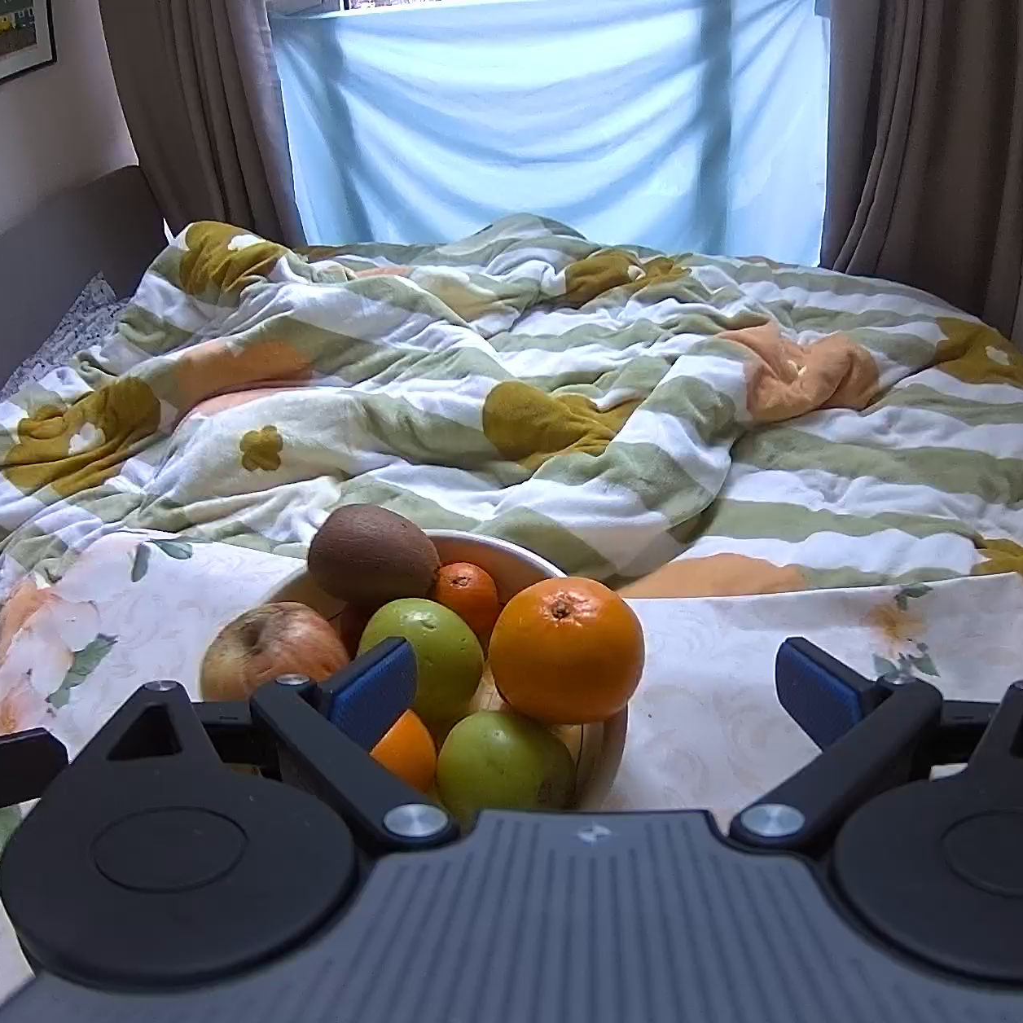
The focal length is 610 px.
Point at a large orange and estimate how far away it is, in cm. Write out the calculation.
Pixel: (567, 648)
Edges: (489, 651), (643, 651)
Span in pixels = 643 - 489 = 154 px
Physical span ~ 5.7 cm
Distance from the camera = focal length * physical span / span in pixels = 610 * 5.7 / 154 = 22.6 cm
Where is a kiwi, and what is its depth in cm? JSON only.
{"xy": [368, 556], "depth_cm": 25.7}
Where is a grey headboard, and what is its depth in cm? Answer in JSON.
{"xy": [105, 226], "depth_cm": 101.5}
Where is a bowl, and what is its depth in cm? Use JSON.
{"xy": [594, 744], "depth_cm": 21.6}
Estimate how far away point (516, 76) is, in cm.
109.6
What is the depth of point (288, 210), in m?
1.22
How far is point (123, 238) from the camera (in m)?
1.08
